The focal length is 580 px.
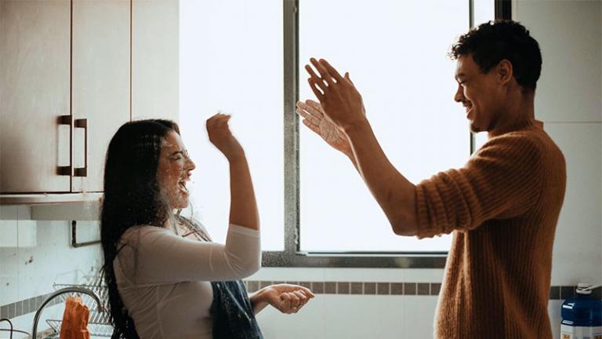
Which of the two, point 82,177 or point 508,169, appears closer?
point 508,169

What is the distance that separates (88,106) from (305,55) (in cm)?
81

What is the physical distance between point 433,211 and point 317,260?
106cm

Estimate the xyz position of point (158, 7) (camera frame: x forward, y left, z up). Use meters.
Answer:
(1.61, 0.39, 0.45)

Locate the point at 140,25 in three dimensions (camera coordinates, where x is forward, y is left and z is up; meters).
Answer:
(1.49, 0.41, 0.37)

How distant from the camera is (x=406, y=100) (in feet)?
6.01

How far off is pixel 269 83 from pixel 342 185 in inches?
15.7

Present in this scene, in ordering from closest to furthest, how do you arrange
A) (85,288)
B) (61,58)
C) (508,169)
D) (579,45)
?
(508,169)
(61,58)
(85,288)
(579,45)

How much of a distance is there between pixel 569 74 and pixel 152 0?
4.03 ft

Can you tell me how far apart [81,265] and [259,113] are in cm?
69

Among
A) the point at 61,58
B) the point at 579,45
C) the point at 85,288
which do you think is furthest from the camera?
the point at 579,45

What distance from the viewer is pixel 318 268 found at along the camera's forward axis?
183cm

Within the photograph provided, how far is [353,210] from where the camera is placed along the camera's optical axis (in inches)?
73.5

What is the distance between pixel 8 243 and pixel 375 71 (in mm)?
1134

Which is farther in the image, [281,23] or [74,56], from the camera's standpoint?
[281,23]

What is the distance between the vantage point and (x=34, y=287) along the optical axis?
4.61 ft

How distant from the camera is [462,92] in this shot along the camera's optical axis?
1.00 m

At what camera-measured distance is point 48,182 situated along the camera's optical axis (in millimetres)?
1074

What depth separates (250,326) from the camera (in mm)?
1065

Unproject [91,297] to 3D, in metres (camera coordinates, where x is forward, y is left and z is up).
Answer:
(1.46, 0.52, -0.32)

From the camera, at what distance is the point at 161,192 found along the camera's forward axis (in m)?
1.03

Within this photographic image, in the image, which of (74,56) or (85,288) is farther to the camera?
(85,288)

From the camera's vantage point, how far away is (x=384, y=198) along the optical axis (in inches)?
32.0
